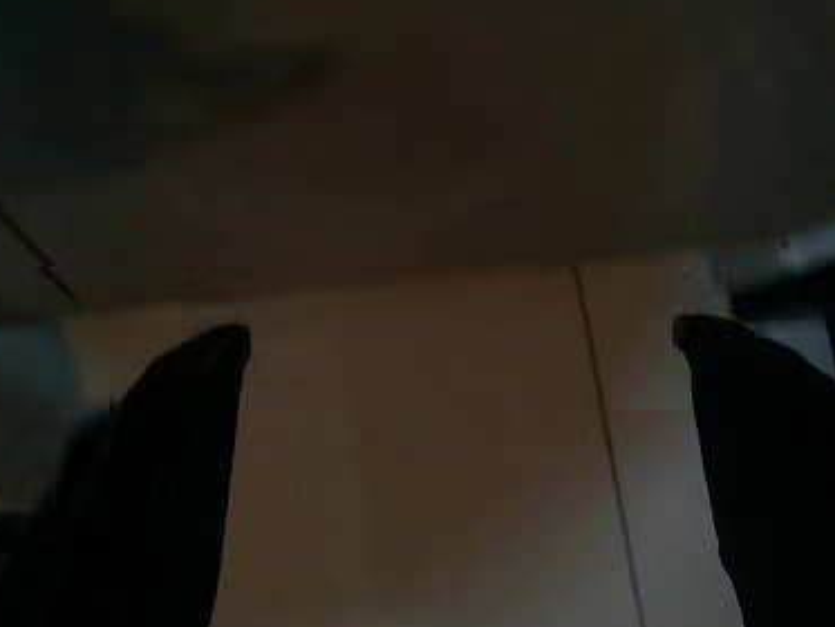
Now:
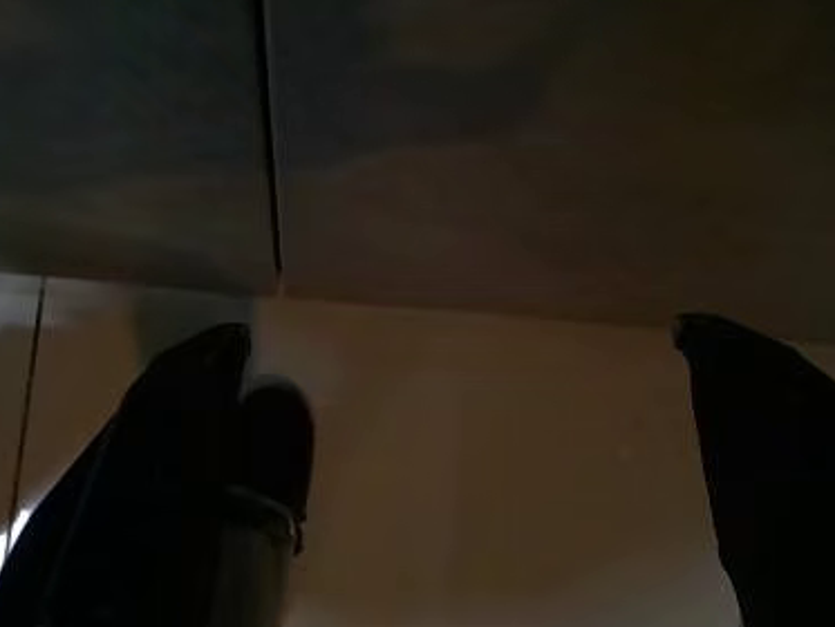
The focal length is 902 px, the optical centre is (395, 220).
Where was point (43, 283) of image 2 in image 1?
out of view
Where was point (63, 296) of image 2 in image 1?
out of view
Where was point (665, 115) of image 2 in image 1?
out of view
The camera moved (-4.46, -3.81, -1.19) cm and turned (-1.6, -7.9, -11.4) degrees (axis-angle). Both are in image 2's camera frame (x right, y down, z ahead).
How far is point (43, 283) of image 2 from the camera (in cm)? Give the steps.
Same point in image 1: out of view, so can't triangulate
Depth by eye ≈ 65.7 cm
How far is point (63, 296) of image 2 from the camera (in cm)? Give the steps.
Same point in image 1: out of view, so can't triangulate
Depth by eye ≈ 65.7 cm
